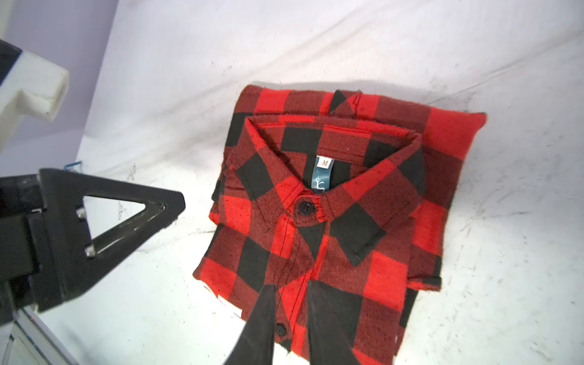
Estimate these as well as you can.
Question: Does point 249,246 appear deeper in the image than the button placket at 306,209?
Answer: Yep.

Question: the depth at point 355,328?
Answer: About 0.160 m.

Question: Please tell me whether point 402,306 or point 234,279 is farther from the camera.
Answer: Point 234,279.

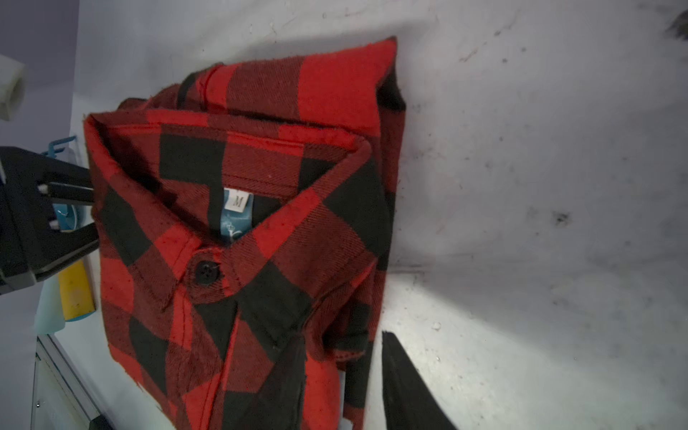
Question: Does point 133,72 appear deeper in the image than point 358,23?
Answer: Yep.

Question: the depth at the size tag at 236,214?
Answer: About 0.138 m.

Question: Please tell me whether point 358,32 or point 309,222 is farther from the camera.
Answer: Point 358,32.

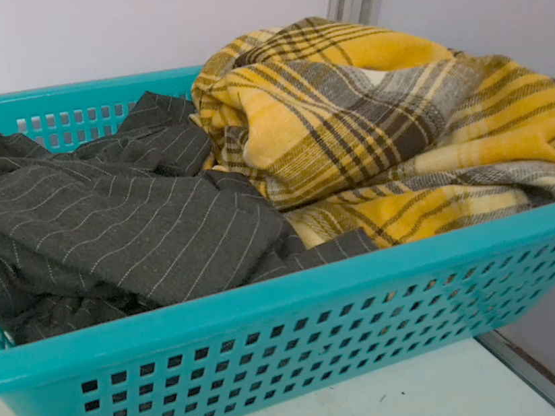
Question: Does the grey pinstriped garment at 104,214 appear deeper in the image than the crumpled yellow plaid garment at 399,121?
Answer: Nope.

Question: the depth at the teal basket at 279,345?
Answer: About 0.192 m.

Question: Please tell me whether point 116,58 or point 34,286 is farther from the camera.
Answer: Point 116,58.

